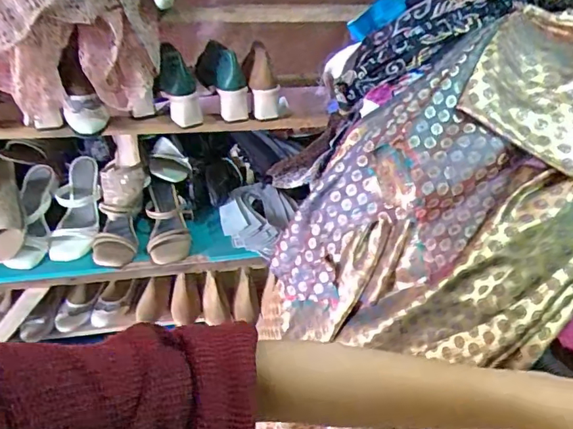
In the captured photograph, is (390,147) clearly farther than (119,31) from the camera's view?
No

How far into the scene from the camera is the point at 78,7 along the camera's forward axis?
0.681 metres

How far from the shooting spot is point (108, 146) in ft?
3.338

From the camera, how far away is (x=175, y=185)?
1.047m

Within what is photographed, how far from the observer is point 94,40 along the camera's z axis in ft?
2.391

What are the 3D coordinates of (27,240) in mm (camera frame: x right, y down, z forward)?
(-510, 51, 959)

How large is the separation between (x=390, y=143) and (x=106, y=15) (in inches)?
17.78

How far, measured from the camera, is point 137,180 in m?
0.994

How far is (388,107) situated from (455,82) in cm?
9.7

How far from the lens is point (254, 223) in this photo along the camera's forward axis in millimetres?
996

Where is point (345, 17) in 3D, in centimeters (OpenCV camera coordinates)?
(10.4, -34.6, 85.3)

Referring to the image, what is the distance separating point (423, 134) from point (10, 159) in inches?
32.74

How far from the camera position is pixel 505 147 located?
619mm

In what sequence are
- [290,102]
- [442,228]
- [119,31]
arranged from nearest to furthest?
1. [442,228]
2. [119,31]
3. [290,102]

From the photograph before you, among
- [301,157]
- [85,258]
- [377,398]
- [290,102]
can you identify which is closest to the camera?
[377,398]

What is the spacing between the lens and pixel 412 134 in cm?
64.9

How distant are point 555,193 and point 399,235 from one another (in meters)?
0.197

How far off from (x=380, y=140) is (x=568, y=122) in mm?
231

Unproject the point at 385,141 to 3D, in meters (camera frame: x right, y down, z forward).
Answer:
(0.138, -0.102, 0.678)

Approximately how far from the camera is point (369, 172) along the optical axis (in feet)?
2.287

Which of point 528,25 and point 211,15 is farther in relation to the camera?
point 211,15

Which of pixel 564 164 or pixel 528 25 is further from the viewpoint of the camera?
pixel 528 25

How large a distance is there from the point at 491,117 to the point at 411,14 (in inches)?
8.34
